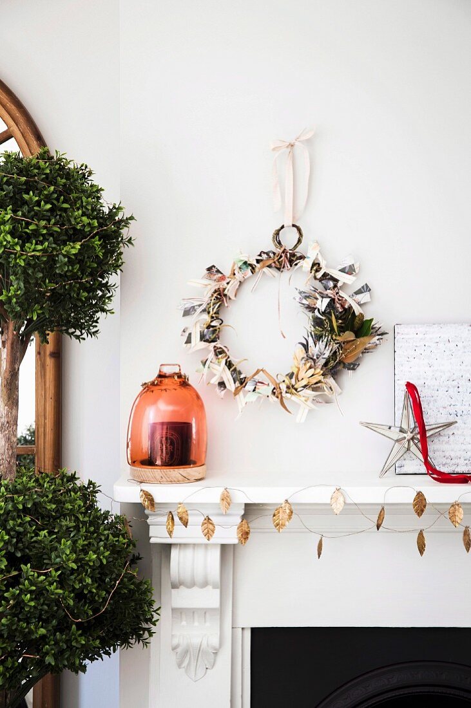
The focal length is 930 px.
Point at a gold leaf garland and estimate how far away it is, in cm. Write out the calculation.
Pixel: (288, 515)
Edges: (121, 518), (470, 530)
Apparent size = √((470 - 121)² + (530 - 518)²) = 349 px
True size ≈ 65.4 cm
Depth = focal length · true size / apparent size = 930 · 65.4 / 349 = 174.3 cm
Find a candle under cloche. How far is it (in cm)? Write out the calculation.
Pixel: (167, 430)
Edges: (165, 483), (170, 363)
Apparent size = √((170 - 165)² + (483 - 363)²) = 120 px
True size ≈ 22.9 cm
Depth = focal length · true size / apparent size = 930 · 22.9 / 120 = 177.5 cm
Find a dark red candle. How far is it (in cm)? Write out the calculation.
Pixel: (170, 443)
Edges: (165, 466), (174, 420)
Apparent size = √((174 - 165)² + (466 - 420)²) = 47 px
True size ≈ 9.0 cm
Depth = focal length · true size / apparent size = 930 · 9.0 / 47 = 178.1 cm
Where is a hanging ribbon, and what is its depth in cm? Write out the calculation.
Pixel: (290, 175)
Edges: (286, 226), (302, 130)
Apparent size = √((302 - 286)² + (226 - 130)²) = 97 px
True size ≈ 19.9 cm
Depth = focal length · true size / apparent size = 930 · 19.9 / 97 = 190.8 cm
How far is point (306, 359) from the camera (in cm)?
185.9
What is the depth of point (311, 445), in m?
1.90
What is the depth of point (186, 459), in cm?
178.4
